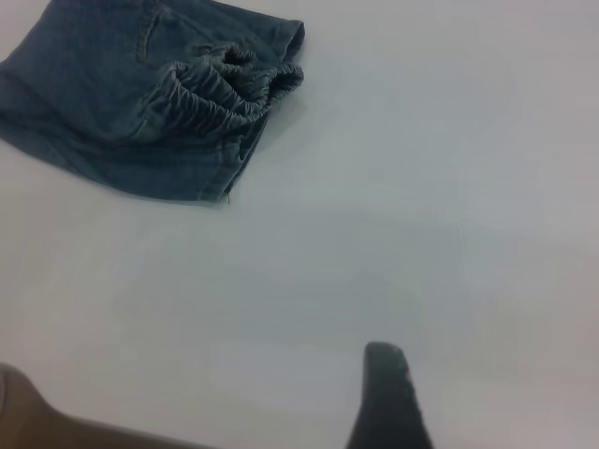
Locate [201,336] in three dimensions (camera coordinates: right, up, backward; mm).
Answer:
(-69, -80, -428)

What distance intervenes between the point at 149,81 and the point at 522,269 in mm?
361

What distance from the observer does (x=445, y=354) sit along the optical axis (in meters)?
0.416

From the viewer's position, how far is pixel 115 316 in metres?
0.439

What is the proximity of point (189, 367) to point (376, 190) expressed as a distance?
0.211 meters

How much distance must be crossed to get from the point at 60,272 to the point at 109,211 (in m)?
0.063

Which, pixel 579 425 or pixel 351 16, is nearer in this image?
pixel 579 425

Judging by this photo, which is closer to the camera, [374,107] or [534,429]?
[534,429]

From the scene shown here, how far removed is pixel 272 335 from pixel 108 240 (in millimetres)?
161

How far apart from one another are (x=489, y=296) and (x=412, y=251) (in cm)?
6.7

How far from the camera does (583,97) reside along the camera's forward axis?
53.3 cm

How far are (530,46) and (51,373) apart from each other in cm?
52.2

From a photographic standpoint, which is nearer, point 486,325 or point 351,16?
point 486,325

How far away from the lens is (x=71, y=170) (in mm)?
506

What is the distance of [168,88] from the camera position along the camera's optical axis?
0.442 m

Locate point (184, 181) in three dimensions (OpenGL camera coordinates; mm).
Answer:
(-93, 41, -484)

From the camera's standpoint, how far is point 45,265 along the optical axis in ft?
1.525

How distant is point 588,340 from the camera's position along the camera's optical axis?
0.419 metres

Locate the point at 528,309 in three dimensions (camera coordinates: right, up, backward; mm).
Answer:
(176, -60, -431)

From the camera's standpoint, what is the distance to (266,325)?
0.430 meters

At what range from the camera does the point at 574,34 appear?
0.574 meters
